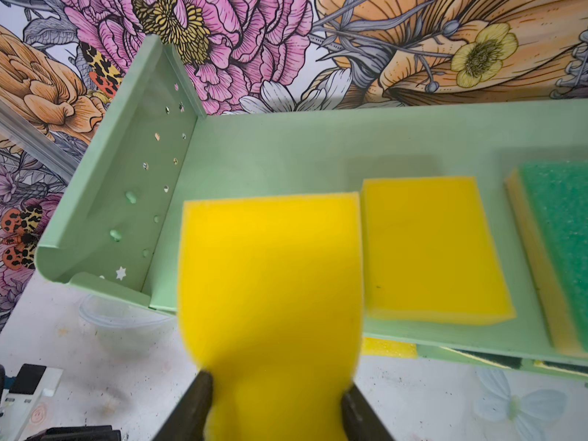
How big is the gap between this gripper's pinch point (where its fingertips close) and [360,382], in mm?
364

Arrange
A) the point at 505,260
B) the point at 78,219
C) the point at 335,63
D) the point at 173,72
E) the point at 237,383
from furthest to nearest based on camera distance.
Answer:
1. the point at 335,63
2. the point at 173,72
3. the point at 505,260
4. the point at 78,219
5. the point at 237,383

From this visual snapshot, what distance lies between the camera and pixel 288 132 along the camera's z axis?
250mm

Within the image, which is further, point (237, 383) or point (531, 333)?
point (531, 333)

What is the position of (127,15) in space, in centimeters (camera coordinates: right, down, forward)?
(-21.9, -25.0, 31.8)

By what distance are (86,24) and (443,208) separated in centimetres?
48.6

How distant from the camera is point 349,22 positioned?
11.81 inches

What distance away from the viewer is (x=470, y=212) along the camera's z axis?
16.4 centimetres

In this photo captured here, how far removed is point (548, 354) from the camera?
15.4 cm

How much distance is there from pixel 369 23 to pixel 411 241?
0.856 feet

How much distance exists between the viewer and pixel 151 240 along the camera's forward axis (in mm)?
202

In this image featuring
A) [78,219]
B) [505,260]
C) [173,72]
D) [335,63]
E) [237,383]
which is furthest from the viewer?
[335,63]

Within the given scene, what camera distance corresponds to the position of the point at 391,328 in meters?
0.166

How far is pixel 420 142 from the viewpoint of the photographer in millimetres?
229

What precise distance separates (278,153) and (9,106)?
0.664m

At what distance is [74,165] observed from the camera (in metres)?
0.632

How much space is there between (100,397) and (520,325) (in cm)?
58.7

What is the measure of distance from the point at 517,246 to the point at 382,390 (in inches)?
11.82

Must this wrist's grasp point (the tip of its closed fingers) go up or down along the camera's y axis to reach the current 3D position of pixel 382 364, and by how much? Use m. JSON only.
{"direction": "down", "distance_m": 0.158}

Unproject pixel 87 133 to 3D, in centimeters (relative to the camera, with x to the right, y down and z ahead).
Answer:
(-46.8, -18.4, 52.7)

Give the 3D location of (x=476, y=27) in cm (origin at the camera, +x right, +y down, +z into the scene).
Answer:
(19.1, -19.1, 29.3)

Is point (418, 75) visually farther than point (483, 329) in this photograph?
Yes

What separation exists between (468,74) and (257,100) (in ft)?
0.918

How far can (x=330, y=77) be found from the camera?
355 mm

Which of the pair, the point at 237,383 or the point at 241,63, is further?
the point at 241,63

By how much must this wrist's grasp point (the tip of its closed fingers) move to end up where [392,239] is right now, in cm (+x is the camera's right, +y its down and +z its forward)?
(7.0, -4.4, 6.9)

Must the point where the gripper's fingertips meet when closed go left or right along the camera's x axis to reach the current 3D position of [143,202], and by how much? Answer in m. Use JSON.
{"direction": "left", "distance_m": 0.114}
